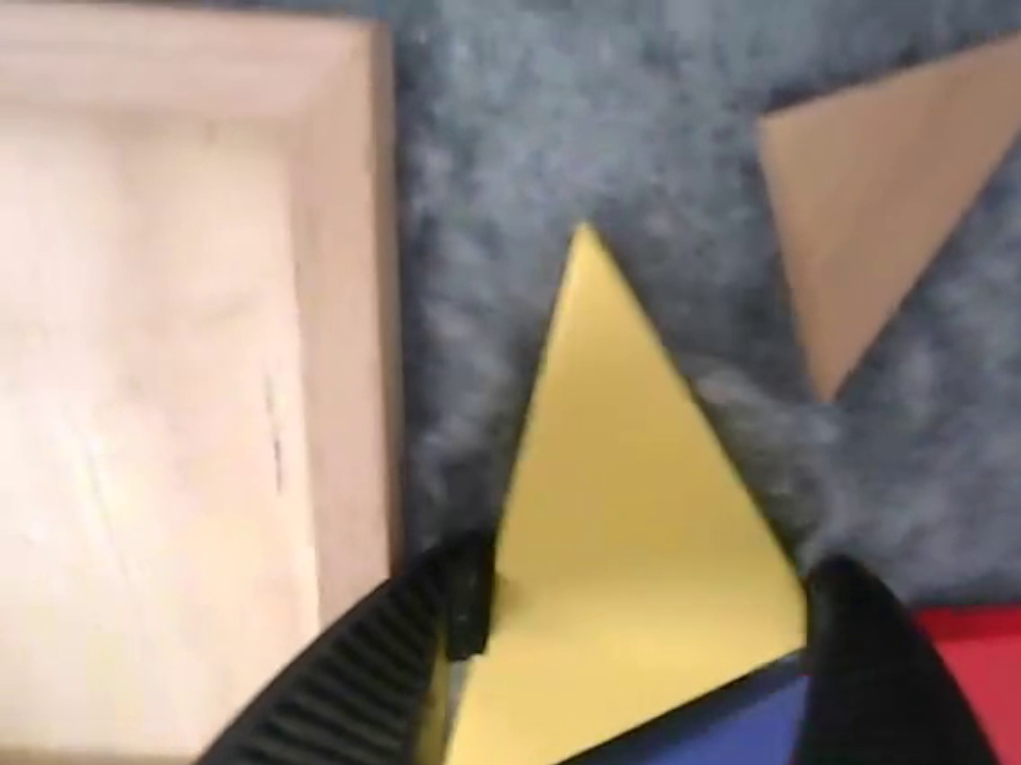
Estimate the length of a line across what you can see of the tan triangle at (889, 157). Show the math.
Actual size ≈ 2.1 cm
Edge pixels: (811, 101), (964, 211)
Size in pixels = √((964 - 811)² + (211 - 101)²) = 188 px
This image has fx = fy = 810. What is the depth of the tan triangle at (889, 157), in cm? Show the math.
Depth = focal length · actual size / size in pixels = 810 · 2.1 / 188 = 9.0 cm
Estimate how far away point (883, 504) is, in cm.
11.4
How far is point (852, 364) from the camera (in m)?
0.097
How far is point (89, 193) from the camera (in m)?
0.097
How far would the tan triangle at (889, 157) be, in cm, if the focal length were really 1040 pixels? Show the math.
Depth = focal length · actual size / size in pixels = 1040 · 2.1 / 188 = 11.6 cm
